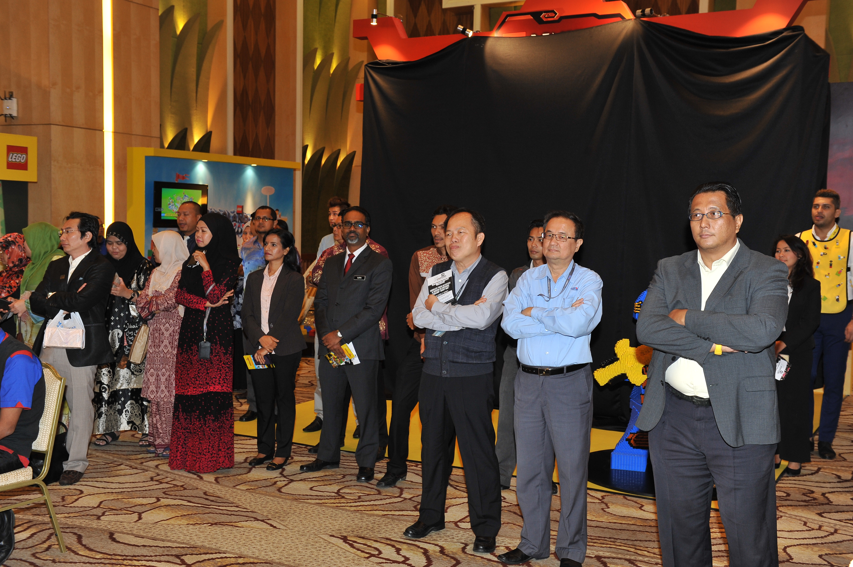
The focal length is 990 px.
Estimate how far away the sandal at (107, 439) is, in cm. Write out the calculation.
Edges: (93, 444), (118, 434)
Physical span across the line of sight ≈ 19.4 cm
Span in the image = √((118 − 93)² + (444 − 434)²) = 27 px
Distance = focal length × physical span / span in the image = 990 × 19.4 / 27 = 711.3 cm
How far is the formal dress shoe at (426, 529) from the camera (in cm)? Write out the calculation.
Edges: (403, 534), (444, 522)
Physical span across the line of sight ≈ 23.0 cm
Span in the image = √((444 − 403)² + (534 − 522)²) = 43 px
Distance = focal length × physical span / span in the image = 990 × 23.0 / 43 = 529.5 cm
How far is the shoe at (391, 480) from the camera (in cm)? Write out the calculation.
Edges: (376, 486), (406, 472)
Physical span across the line of sight ≈ 20.5 cm
Span in the image = √((406 − 376)² + (486 − 472)²) = 33 px
Distance = focal length × physical span / span in the image = 990 × 20.5 / 33 = 615.0 cm
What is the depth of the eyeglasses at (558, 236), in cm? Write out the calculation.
Edges: (541, 236), (575, 238)
Physical span across the line of sight ≈ 16.2 cm
Span in the image = √((575 − 541)² + (238 − 236)²) = 34 px
Distance = focal length × physical span / span in the image = 990 × 16.2 / 34 = 471.7 cm
